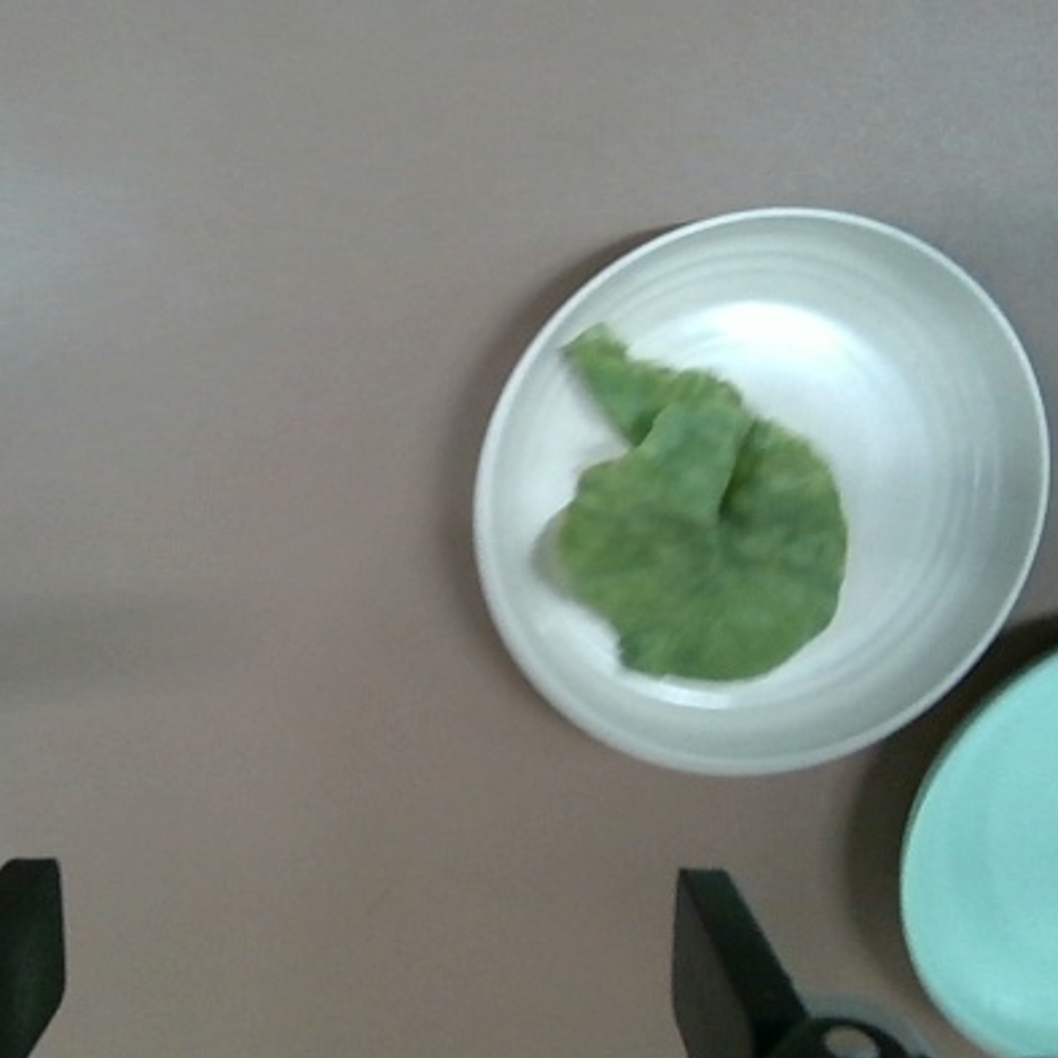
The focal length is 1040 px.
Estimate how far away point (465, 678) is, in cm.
39.7
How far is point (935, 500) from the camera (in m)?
0.380
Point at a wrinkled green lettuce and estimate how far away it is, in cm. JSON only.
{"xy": [704, 538], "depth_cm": 36.4}
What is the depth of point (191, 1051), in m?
0.430
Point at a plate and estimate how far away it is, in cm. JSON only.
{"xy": [852, 331], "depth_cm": 36.5}
